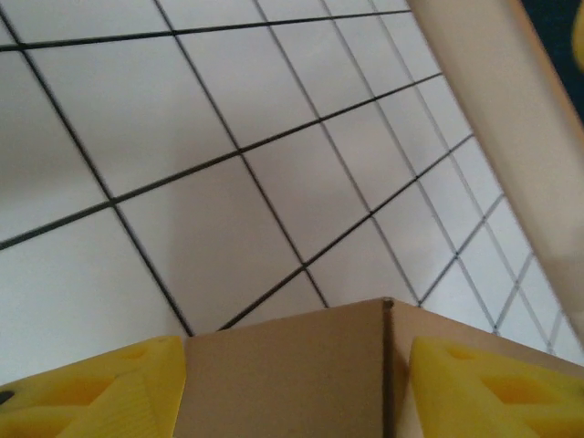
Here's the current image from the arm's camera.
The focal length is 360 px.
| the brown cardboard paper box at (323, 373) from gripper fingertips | 16mm. |
